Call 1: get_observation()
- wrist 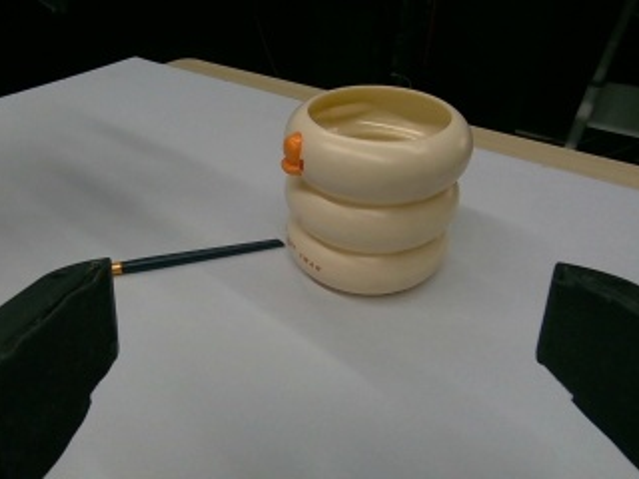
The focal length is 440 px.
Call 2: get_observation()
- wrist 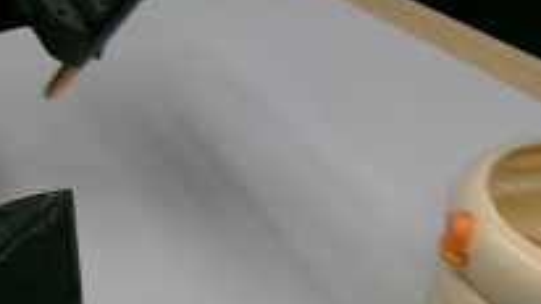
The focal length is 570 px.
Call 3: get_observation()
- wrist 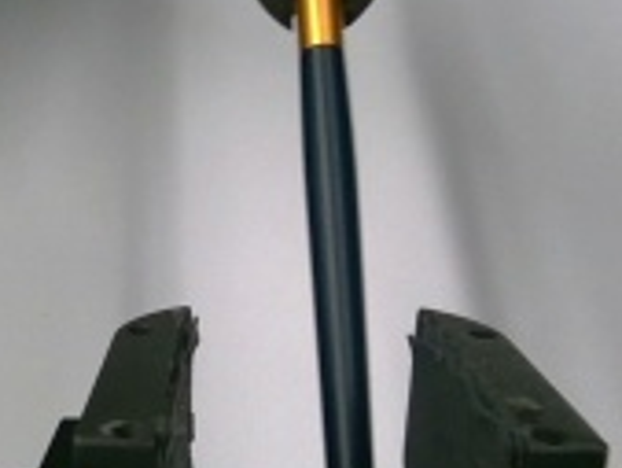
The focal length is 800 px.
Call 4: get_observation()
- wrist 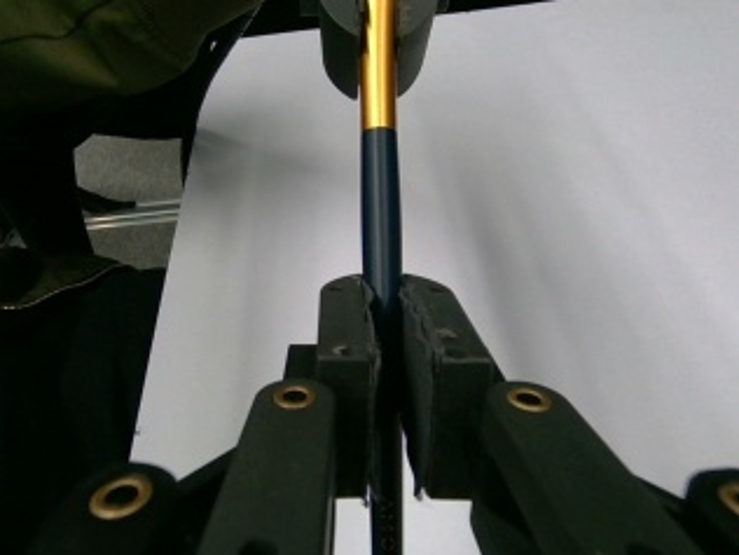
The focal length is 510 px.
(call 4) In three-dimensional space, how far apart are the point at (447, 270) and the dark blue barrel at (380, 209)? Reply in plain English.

I'd say 20 centimeters.

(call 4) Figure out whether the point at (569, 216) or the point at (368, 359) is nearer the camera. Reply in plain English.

The point at (368, 359) sits closer.

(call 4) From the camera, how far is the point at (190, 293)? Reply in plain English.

30 centimeters.

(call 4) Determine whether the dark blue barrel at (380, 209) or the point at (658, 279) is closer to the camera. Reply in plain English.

The dark blue barrel at (380, 209) sits closer.

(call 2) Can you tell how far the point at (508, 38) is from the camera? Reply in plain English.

It's about 146 centimeters away.

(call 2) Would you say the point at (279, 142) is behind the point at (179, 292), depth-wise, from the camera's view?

Yes.

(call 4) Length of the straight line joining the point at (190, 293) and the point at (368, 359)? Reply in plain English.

The distance is about 25 centimeters.

